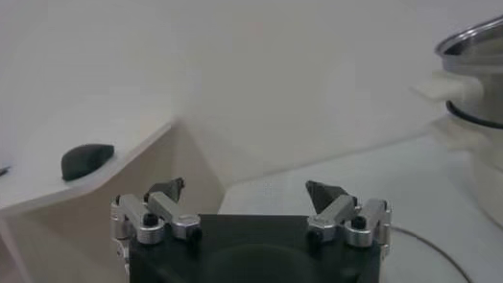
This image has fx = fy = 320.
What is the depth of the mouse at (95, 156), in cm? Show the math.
Physical span ≈ 8.5 cm
Opposite edges: (62, 167), (114, 150)
Span in pixels = √((114 - 62)² + (167 - 150)²) = 55 px
Depth = focal length × physical span / span in pixels = 320 × 8.5 / 55 = 49.5 cm
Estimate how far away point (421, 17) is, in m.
0.609
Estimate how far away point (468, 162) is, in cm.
51.9
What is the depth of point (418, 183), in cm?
51.8
